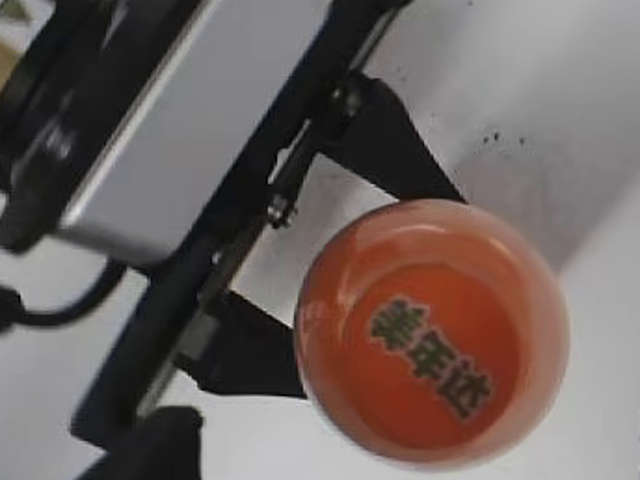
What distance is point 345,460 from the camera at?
Looks like 395 mm.
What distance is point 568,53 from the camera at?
Looks like 380 mm.
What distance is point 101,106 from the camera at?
Looks like 191 mm.
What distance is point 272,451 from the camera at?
Looks like 400 mm.
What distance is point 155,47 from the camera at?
Looks like 189 mm.
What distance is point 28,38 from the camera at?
Looks like 250 mm.
